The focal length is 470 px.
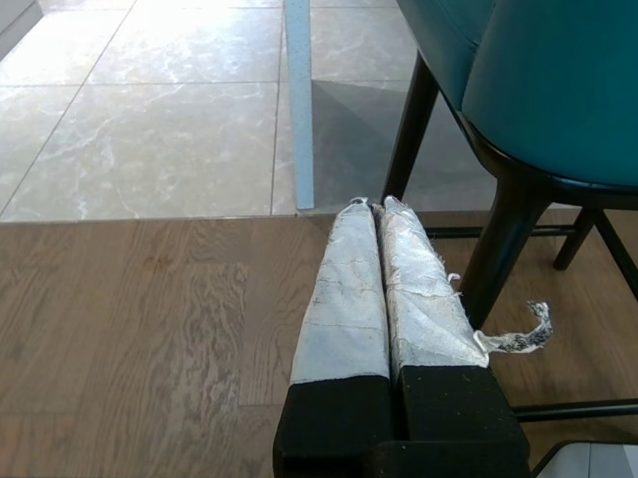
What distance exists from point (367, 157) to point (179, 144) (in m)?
0.50

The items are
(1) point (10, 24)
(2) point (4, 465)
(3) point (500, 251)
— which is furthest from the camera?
(1) point (10, 24)

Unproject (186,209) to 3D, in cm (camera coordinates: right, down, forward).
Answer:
(-30.4, -6.9, 109.4)

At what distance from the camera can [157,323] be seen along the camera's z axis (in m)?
0.89

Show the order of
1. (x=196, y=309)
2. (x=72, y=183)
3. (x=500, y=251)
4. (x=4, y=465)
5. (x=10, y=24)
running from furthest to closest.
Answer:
(x=10, y=24) > (x=72, y=183) > (x=196, y=309) > (x=4, y=465) > (x=500, y=251)

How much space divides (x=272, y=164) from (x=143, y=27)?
3.187ft

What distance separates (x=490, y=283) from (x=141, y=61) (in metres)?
1.50

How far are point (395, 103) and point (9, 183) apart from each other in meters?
1.05

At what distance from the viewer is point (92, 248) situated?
3.326 feet

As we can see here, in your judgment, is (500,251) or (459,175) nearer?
(500,251)

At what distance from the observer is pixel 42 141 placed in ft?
4.18

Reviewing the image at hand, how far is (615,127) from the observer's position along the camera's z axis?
0.884 feet

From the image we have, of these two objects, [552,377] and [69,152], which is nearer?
[552,377]

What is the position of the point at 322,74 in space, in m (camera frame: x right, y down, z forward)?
(0.013, -0.533, 1.520)

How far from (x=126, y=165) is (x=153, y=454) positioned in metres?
0.74

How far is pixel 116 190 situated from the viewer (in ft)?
3.73

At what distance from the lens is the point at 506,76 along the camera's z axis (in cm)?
28.3

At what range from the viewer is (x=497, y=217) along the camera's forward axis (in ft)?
1.30

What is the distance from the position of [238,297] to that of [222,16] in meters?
1.34

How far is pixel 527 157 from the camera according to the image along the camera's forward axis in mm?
309

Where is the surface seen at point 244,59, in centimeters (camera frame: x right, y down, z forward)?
(-24.8, -60.2, 158.4)

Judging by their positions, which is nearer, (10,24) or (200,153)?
(200,153)

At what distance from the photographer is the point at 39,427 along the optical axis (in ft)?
2.51
